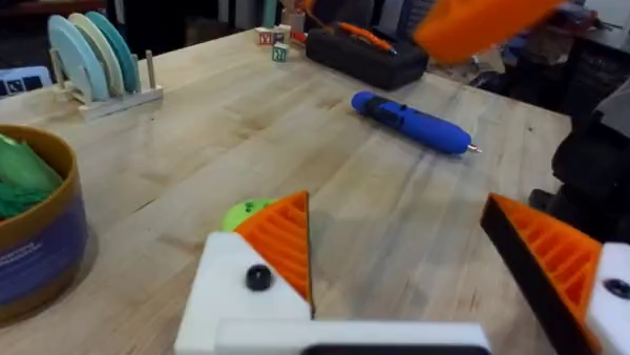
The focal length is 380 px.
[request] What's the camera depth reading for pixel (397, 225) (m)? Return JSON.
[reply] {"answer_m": 0.45}
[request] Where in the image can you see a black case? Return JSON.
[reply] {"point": [364, 50]}
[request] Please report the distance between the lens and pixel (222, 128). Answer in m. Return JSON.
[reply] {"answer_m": 0.56}
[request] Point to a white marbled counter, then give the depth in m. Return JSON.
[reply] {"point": null, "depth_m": null}
